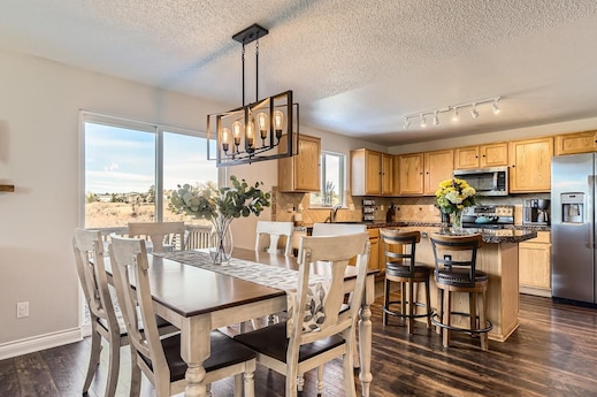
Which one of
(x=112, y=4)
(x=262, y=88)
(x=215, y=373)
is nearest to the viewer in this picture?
(x=215, y=373)

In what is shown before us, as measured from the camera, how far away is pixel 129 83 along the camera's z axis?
349 centimetres

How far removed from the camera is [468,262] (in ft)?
9.47

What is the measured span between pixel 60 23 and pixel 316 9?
1738mm

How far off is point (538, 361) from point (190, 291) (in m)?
2.68

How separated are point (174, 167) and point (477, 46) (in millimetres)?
3116

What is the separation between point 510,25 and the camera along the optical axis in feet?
7.79

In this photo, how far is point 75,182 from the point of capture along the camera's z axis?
3.14 meters

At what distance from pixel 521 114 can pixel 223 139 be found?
407 centimetres

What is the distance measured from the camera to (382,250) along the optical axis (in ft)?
18.6

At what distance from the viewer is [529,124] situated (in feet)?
17.0

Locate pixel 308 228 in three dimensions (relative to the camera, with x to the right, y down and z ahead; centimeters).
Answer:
(14, 41, 477)

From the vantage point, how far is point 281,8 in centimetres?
219

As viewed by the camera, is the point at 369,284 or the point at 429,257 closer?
the point at 369,284

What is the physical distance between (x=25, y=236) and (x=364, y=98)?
11.6ft

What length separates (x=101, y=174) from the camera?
132 inches

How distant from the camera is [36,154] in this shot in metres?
2.94

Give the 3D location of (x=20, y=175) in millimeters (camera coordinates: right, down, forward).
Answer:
(-2278, -187, 2855)

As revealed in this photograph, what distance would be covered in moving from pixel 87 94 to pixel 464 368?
3.91 meters

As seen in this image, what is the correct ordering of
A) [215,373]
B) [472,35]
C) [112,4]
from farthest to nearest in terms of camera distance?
[472,35] > [112,4] > [215,373]

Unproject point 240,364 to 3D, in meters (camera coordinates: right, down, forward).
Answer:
(-0.28, 0.80, 1.68)

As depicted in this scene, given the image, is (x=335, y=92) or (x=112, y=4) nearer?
(x=112, y=4)

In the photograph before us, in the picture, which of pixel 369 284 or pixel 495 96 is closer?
pixel 369 284
